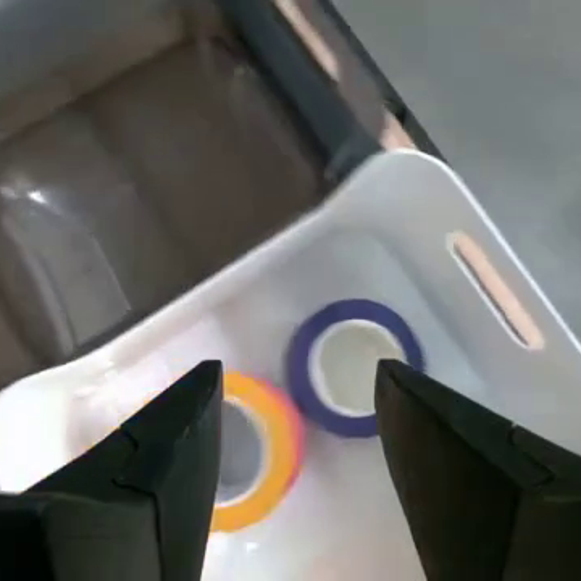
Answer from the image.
Which side of the blue tape roll at pixel (351, 363) is the yellow tape roll at pixel (257, 443) on, left or right?
Answer: left
To keep a tool well away from the yellow tape roll at pixel (257, 443), on which side of the blue tape roll at pixel (351, 363) should it wait, right or left in the image?
Answer: right
